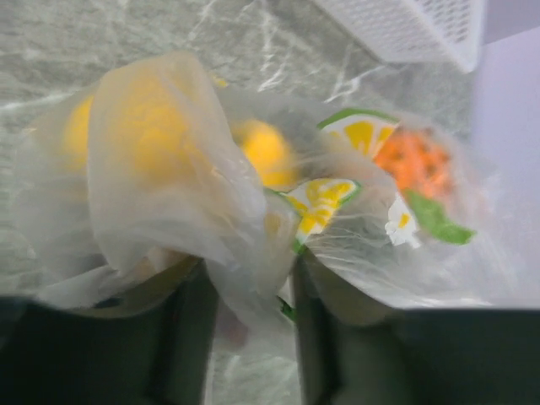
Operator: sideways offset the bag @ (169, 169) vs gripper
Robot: left 3.9 centimeters
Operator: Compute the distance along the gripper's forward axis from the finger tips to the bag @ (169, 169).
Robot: 2.4 centimeters
